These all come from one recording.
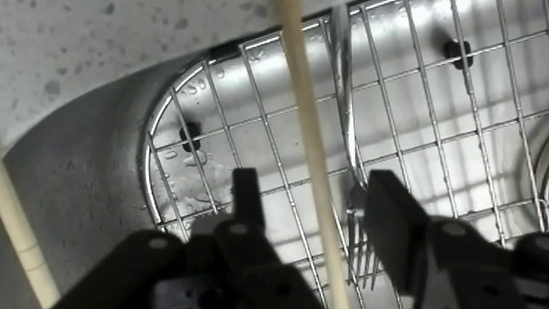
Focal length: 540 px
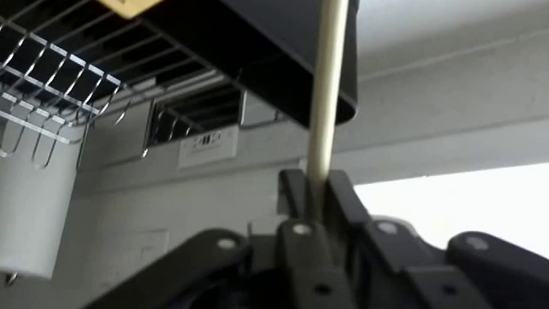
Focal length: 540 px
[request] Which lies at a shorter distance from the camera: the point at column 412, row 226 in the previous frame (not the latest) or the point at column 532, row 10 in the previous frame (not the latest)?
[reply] Closer: the point at column 412, row 226 in the previous frame (not the latest)
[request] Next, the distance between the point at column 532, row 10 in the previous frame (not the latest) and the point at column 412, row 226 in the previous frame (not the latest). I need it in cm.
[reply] I'd say 29.0 centimeters.
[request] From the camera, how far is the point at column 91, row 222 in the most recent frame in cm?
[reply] I'd say 102.1 centimeters.
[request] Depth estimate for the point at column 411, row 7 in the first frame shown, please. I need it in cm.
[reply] It's about 36.2 centimeters away.
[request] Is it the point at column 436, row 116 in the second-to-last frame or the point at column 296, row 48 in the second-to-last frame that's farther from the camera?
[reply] The point at column 436, row 116 in the second-to-last frame is deeper.
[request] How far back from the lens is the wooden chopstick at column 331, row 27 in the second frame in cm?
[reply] Its depth is about 14.6 centimeters.
